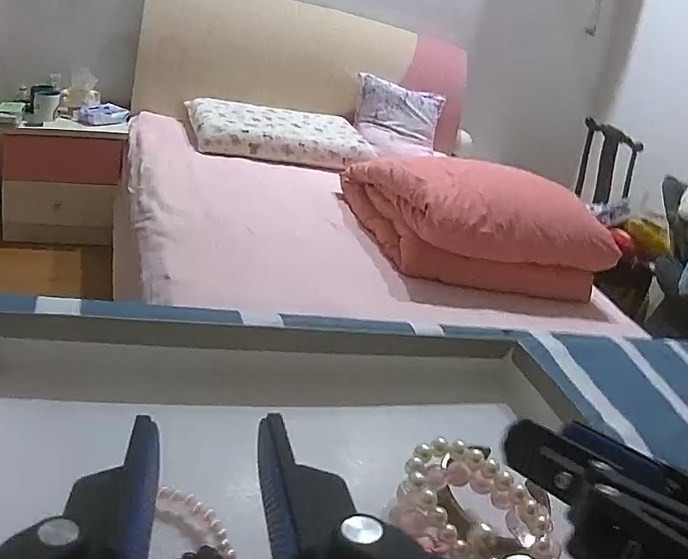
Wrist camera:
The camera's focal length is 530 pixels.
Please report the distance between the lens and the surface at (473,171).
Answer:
Its depth is about 1.39 meters.
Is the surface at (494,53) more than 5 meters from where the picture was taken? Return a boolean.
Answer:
false
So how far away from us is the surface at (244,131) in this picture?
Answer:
Estimated at 1.70 meters.
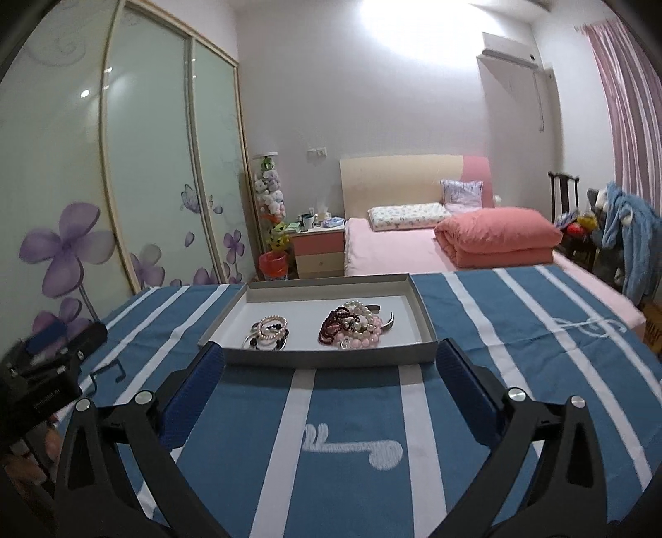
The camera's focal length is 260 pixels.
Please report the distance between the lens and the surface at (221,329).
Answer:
Its depth is about 0.39 meters.
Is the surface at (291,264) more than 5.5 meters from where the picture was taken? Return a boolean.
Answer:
false
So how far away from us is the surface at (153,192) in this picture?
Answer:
Estimated at 1.07 meters.
